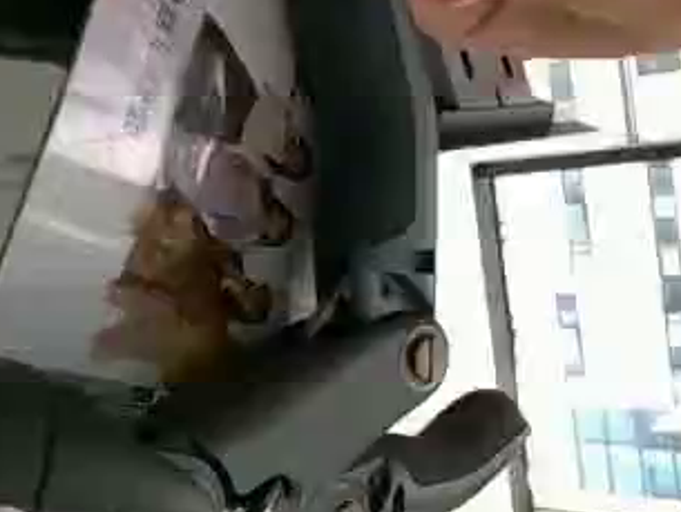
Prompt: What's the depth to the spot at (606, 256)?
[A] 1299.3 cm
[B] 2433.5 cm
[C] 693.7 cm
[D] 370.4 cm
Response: [D]

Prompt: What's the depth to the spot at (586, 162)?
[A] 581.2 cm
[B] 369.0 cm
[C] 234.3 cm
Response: [B]

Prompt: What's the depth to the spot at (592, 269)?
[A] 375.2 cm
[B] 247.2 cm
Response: [A]

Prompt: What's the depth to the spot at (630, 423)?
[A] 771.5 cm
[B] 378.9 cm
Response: [B]

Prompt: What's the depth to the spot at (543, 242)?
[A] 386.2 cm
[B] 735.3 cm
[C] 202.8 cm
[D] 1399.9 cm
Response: [A]

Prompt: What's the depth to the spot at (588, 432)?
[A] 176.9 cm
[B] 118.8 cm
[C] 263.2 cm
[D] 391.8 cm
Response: [D]

